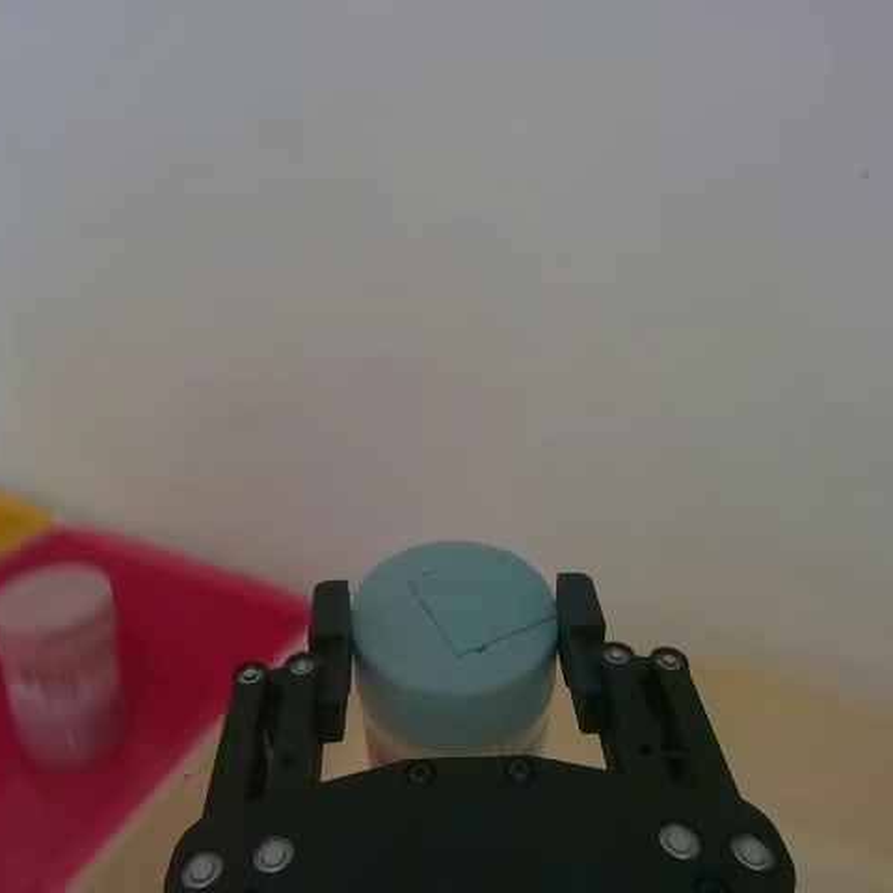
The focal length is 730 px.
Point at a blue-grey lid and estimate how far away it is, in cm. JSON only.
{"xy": [454, 624], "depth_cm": 16.1}
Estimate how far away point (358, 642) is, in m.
0.161
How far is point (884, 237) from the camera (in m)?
0.284
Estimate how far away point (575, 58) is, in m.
0.301
